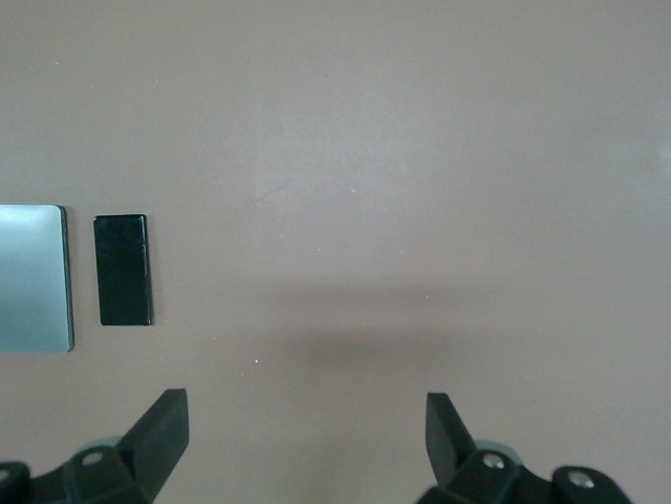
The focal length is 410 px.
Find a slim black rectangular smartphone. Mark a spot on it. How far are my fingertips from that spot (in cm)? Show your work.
Where the fingertips would meet: at (311, 401), depth ≈ 16.4 cm
Slim black rectangular smartphone: at (122, 254), depth ≈ 56.4 cm
Forward = object depth - fingertip depth = 56.4 - 16.4 = 40.0 cm
Right of the fingertips ≈ -29.1 cm
Down from the fingertips ≈ -5.8 cm
Straight-line distance = √(forward² + right² + down²) = √(40.0² + (-29.1)² + (-5.8)²) = 49.8 cm
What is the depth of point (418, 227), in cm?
55.6
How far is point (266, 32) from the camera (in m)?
0.536
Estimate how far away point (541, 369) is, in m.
0.570
